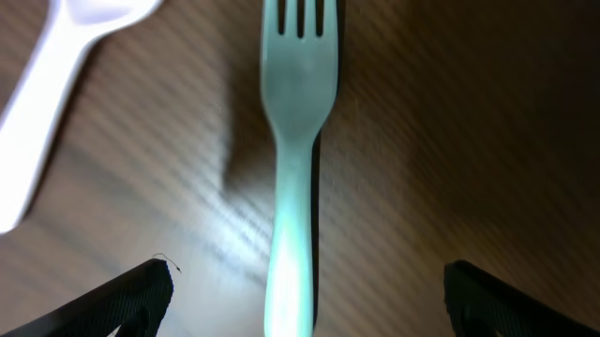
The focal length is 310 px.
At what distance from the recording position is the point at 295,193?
0.112 meters

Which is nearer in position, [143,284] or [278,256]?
[143,284]

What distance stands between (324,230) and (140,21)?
3.98 inches

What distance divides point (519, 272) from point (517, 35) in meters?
0.091

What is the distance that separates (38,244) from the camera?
0.450 ft

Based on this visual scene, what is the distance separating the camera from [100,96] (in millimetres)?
112

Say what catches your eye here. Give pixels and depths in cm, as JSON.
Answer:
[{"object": "white spoon-like utensil", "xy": [52, 89], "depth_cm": 11.0}, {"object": "white fork", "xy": [299, 140], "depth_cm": 10.6}]

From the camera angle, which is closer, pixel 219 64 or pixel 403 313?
pixel 219 64

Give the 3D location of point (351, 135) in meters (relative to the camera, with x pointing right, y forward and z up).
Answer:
(0.018, 0.110, 0.012)

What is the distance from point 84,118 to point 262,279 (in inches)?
3.80

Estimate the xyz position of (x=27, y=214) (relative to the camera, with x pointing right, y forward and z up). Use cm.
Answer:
(-12.0, 13.2, -2.0)

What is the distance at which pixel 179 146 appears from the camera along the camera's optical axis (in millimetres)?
116

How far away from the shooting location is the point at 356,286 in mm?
131

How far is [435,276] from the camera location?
0.126 metres

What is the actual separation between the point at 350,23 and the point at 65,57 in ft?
0.326

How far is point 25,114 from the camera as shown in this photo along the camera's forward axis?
0.114 metres

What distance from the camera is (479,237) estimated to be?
118 mm
